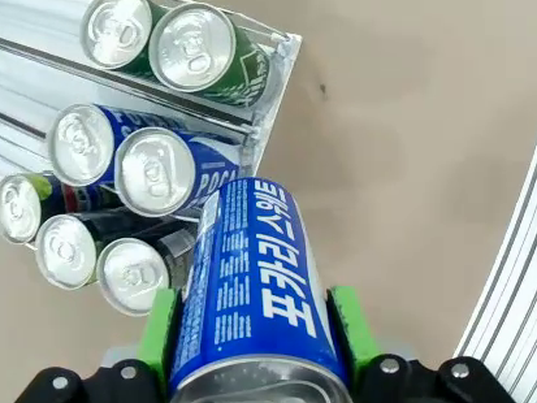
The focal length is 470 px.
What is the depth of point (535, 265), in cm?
46.6
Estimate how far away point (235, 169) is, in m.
0.343
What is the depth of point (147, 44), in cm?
27.0
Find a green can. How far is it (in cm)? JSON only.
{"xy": [118, 18], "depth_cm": 27.0}
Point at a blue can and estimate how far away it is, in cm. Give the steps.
Location: (168, 168)
Opposite edges: (177, 130), (177, 213)
Span in pixels = 213 - 130 = 83 px
Real span ~ 4.7 cm
Distance from the camera = focal length * real span / span in pixels = 470 * 4.7 / 83 = 26.6 cm
